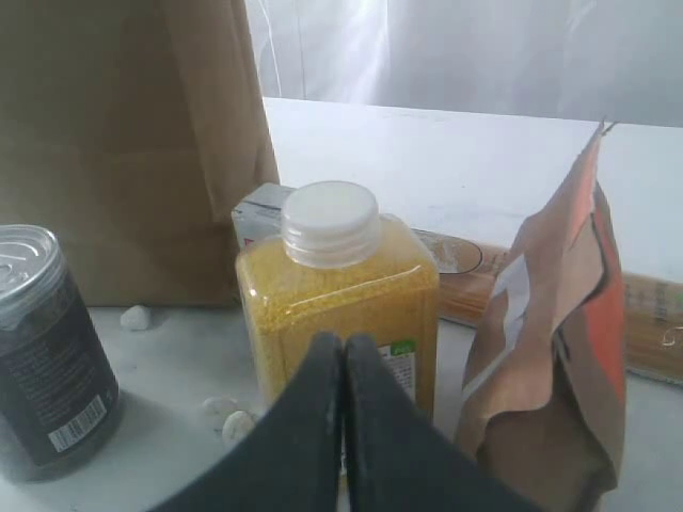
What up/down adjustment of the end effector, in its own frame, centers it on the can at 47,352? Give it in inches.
down: 3.0 inches
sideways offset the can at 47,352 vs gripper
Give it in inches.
left: 5.6 inches
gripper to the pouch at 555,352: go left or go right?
right
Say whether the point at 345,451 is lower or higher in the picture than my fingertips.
lower
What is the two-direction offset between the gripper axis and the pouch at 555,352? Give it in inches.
right: 2.9 inches / down: 1.1 inches
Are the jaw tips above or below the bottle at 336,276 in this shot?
below
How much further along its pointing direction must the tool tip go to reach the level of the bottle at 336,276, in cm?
about 9.0 centimeters
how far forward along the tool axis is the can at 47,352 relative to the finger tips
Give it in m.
about 0.125 meters
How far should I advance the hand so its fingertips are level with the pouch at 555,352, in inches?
about 2.0 inches
